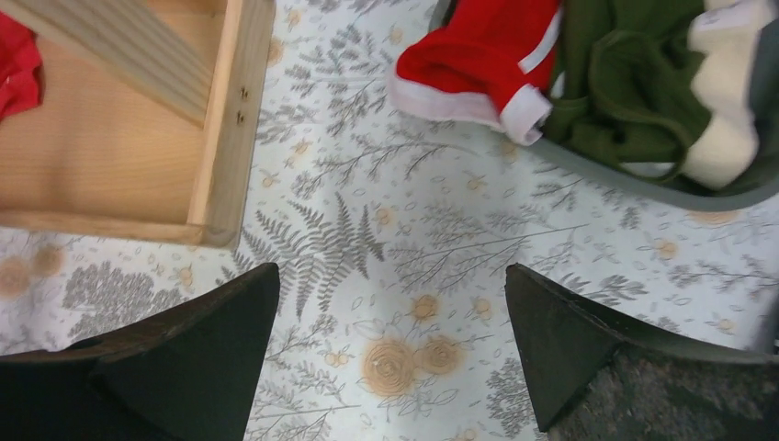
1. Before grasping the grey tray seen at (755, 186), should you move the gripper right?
Yep.
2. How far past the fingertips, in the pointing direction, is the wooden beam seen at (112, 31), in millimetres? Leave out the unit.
138
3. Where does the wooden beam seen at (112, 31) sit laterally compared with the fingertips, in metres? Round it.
left 0.15
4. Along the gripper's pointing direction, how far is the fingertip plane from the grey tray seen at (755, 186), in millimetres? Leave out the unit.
94
